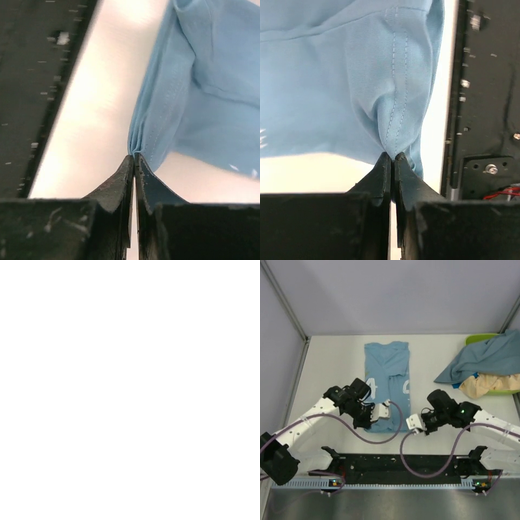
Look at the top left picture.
When the spot at (251, 108) and the spot at (162, 221) are compared by distance to the camera, the closer is the spot at (162, 221).
Between the spot at (20, 204) and the spot at (253, 19), the more distant from the lens is the spot at (253, 19).
Measured in 3D, the distance from the spot at (66, 120) to the spot at (86, 17) is 5 inches.
Relative to the camera, the spot at (86, 17) sits at a depth of 10 inches.
